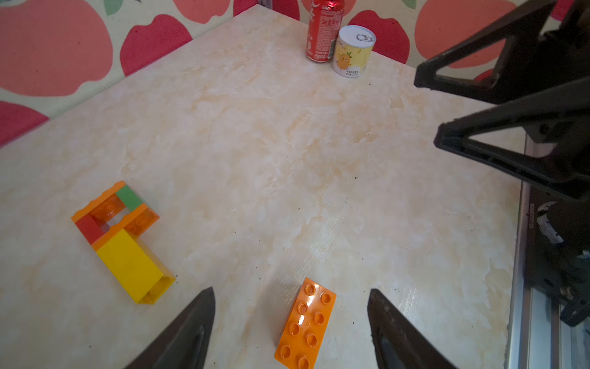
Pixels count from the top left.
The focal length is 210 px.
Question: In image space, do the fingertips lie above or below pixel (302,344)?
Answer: The fingertips appear above pixel (302,344) in the image.

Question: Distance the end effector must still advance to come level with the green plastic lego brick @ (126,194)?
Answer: Something like 0.164 metres.

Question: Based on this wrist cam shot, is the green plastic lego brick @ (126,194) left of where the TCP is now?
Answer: Yes

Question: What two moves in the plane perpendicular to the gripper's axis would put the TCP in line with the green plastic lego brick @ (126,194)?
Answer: It's 0.209 metres left and 0.044 metres down.

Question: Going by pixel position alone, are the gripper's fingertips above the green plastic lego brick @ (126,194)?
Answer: No.

